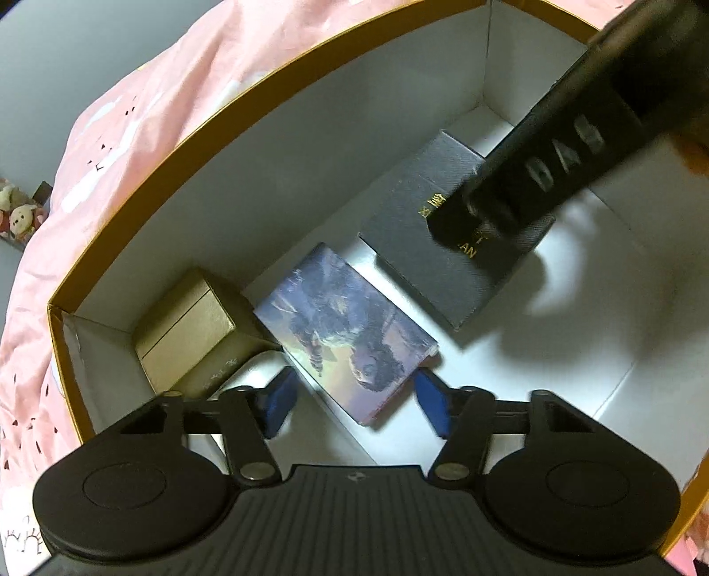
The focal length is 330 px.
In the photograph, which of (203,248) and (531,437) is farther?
(203,248)

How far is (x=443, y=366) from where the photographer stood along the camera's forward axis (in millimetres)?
178

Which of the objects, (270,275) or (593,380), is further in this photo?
(270,275)

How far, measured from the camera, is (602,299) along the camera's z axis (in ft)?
0.535

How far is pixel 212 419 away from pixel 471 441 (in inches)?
2.87

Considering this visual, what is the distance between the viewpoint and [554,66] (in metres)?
0.133

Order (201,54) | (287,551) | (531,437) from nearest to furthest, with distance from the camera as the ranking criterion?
(287,551) → (531,437) → (201,54)

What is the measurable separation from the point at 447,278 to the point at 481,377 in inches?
2.45

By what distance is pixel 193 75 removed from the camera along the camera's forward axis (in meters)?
0.310

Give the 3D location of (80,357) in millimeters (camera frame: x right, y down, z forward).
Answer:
(-127, 28, 111)

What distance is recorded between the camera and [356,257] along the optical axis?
20.2 cm

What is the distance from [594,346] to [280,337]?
0.182 m

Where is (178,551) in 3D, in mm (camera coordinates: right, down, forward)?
(-28, 40, 35)

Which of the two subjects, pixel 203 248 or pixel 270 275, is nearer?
pixel 203 248

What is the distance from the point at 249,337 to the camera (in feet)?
0.524

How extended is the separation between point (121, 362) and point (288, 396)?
0.096 m

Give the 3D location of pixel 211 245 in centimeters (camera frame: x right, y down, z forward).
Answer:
(-7.9, -2.8, 16.9)

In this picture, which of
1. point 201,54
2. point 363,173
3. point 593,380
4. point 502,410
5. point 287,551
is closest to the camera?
point 287,551

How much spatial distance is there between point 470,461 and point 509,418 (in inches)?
1.24

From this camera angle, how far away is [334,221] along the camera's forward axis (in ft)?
0.694

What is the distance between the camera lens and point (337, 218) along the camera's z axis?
0.212 meters

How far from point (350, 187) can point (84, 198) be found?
375mm

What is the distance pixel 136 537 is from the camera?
0.033 metres
